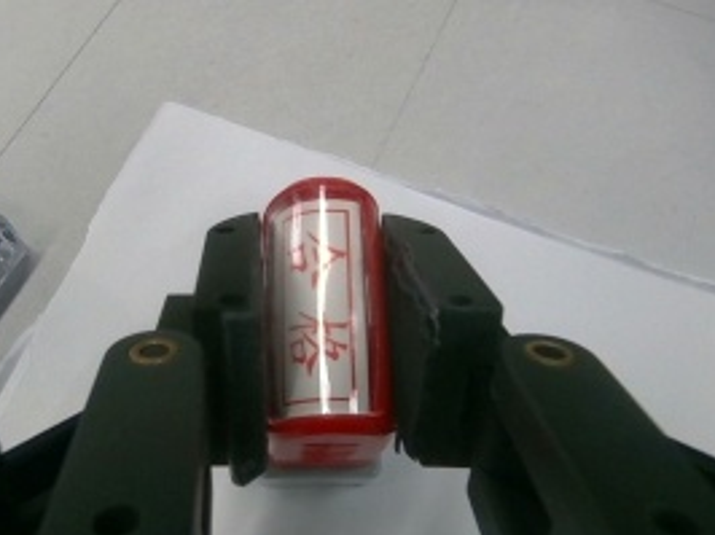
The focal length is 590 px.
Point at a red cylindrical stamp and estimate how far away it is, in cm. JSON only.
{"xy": [329, 353], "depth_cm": 10.0}
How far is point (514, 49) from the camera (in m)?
0.167
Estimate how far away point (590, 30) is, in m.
0.170
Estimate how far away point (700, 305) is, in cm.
13.7
